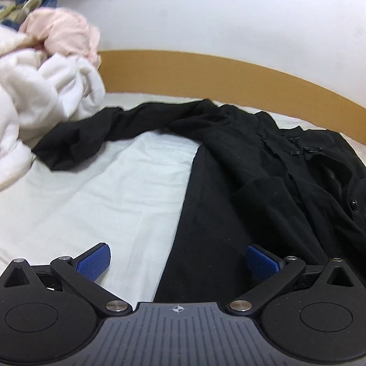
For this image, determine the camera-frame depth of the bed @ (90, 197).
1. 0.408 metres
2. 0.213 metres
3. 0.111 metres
2
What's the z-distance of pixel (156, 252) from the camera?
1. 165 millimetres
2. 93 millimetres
1
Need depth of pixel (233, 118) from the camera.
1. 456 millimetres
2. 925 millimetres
1
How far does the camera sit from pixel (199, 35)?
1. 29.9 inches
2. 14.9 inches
1
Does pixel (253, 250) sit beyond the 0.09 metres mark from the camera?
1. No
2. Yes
2
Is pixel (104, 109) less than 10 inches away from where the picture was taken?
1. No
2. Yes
1
